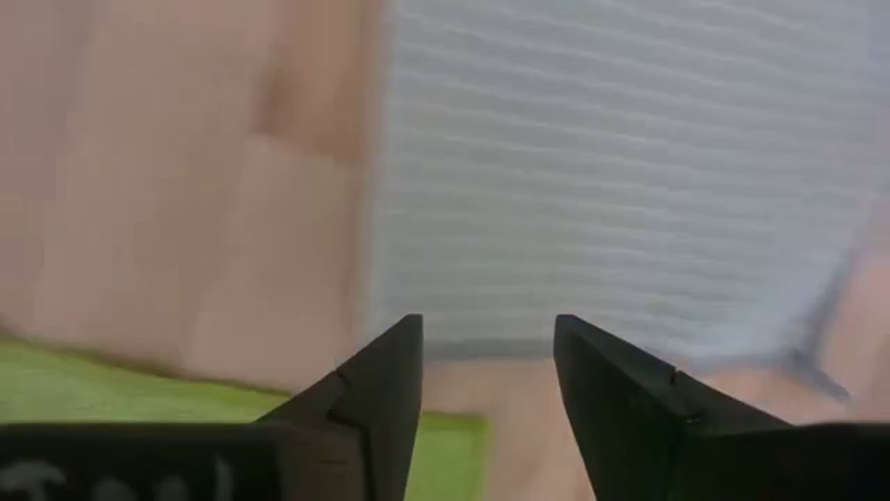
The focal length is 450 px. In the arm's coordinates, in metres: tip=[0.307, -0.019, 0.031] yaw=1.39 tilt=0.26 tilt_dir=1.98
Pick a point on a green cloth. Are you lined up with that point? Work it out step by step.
Green cloth: at (60, 387)
Spot straight below the gripper: (449, 280)
Gap right in the picture ~ -0.117 m
Gap up in the picture ~ -0.026 m
Picture right, in the arm's axes = (cos(yaw), sin(yaw)) = (cos(1.39), sin(1.39)) = (0.180, 0.984)
Picture up, in the arm's axes = (-sin(yaw), cos(yaw)) = (-0.984, 0.180)
Move = gap right * picture right + gap up * picture up = -0.117 * (0.180, 0.984) + (-0.026) * (-0.984, 0.180) = (0.005, -0.120) m
Goal = tip + move = (0.307, -0.019) + (0.005, -0.120) = (0.312, -0.139) m
Distance to move = sqrt(0.005**2 + (-0.120)**2) = 0.120 m
Lined up (within 0.02 m)? 0.120 >= 0.02, so no
